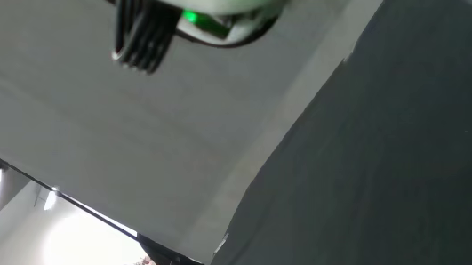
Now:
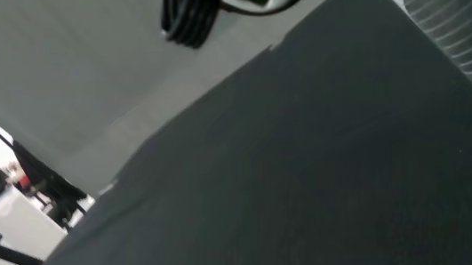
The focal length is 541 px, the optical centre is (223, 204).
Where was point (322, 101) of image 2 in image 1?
[401, 77]
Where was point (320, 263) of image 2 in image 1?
[433, 218]
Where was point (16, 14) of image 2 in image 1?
[112, 119]
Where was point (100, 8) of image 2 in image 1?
[182, 90]
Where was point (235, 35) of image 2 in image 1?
[311, 73]
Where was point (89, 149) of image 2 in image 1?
[203, 222]
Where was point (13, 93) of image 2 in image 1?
[126, 190]
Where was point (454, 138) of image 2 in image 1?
out of view
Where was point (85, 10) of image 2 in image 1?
[169, 96]
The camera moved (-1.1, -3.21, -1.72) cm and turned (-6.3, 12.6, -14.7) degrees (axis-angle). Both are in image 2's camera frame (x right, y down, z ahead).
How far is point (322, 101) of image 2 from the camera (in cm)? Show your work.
In image 1: (401, 77)
Lens distortion: small
Without the rotation = (401, 77) rotated by (6.3, -12.6, 14.7) degrees = (313, 55)
Disparity in y = 55 - 101 = -46 px
Pixels from centre = 55 - 204 = -149 px
Depth = (focal length * move down - pixels from centre * move ahead) / disparity = (541 * (-3.21) - (-149) * (-1.72)) / (-46) = (-1736.61 - 256.28) / (-46) = -1992.89 / (-46) = 43.3 cm
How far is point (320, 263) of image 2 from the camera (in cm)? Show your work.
In image 1: (433, 218)
Lens distortion: small
Without the rotation = (433, 218) rotated by (6.3, -12.6, 14.7) degrees = (304, 195)
Disparity in y = 195 - 263 = -68 px
Pixels from centre = 195 - 204 = -9 px
Depth = (focal length * move down - pixels from centre * move ahead) / disparity = (541 * (-3.21) - (-9) * (-1.72)) / (-68) = (-1736.61 - 15.48) / (-68) = -1752.09 / (-68) = 25.8 cm
